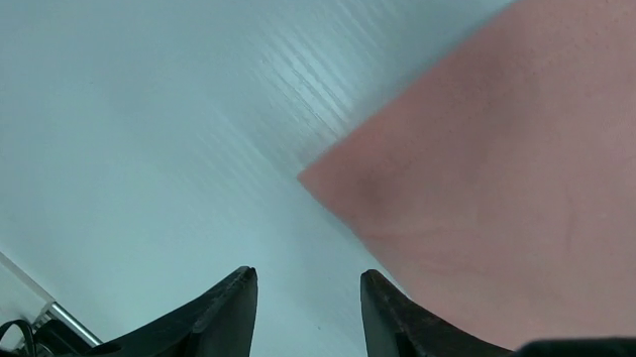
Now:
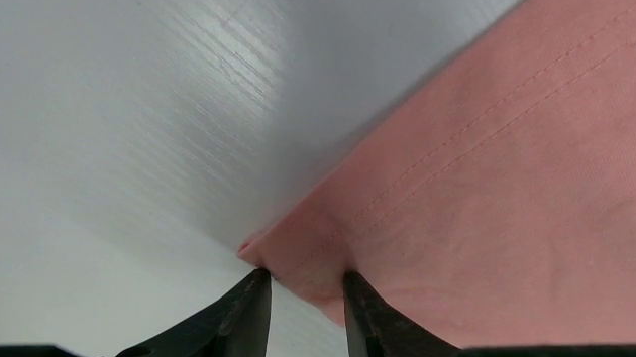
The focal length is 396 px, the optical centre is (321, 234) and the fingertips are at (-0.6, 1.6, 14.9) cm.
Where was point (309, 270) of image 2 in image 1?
[350, 199]
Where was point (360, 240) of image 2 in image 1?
[394, 178]
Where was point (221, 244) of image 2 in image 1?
[283, 168]
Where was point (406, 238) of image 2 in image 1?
[439, 176]
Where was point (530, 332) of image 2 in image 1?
[544, 281]
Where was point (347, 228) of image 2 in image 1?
[383, 167]
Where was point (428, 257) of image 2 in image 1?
[456, 196]
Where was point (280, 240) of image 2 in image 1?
[328, 172]
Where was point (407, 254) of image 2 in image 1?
[437, 192]
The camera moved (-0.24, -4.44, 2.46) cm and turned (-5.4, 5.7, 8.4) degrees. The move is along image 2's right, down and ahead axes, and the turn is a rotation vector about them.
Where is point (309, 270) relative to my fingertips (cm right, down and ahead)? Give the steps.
Same point in image 1: (350, 199)
Lens distortion: small
Corrected for the turn = (350, 199) rotated by (5.4, -5.7, -8.4) degrees = (303, 160)
Parallax in y = 160 − 270 = -110 px
Pixels from centre = 160 − 234 = -74 px
Depth = (focal length × move down − pixels from centre × move ahead) / parallax = (396 × (-4.44) − (-74) × 2.46) / (-110) = (-1758.24 − (-182.04)) / (-110) = -1576.2 / (-110) = 14.3 cm
Right of the camera = (x − centre x) × depth / focal length = (309 − 321) × 14.3 / 396 = -0.4 cm
Down from the camera = (y − centre y) × depth / focal length = (270 − 234) × 14.3 / 396 = 1.3 cm
From the fingertips = (right, down, depth) − fingertips = (-0.4, 1.3, 14.3) − (-0.6, 1.6, 14.9) = (0.2, -0.3, -0.6) cm
Between the fingers? yes
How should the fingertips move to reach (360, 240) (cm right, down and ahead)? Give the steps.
Same point in image 1: (394, 178)
Lens distortion: small
Corrected for the turn = (394, 178) rotated by (5.4, -5.7, -8.4) degrees = (343, 133)
Parallax in y = 133 − 240 = -107 px
Pixels from centre = 133 − 234 = -101 px
Depth = (focal length × move down − pixels from centre × move ahead) / parallax = (396 × (-4.44) − (-101) × 2.46) / (-107) = (-1758.24 − (-248.46)) / (-107) = -1509.78 / (-107) = 14.1 cm
Right of the camera = (x − centre x) × depth / focal length = (360 − 321) × 14.1 / 396 = 1.4 cm
Down from the camera = (y − centre y) × depth / focal length = (240 − 234) × 14.1 / 396 = 0.2 cm
From the fingertips = (right, down, depth) − fingertips = (1.4, 0.2, 14.1) − (-0.6, 1.6, 14.9) = (2.0, -1.4, -0.8) cm
Between the fingers? maybe
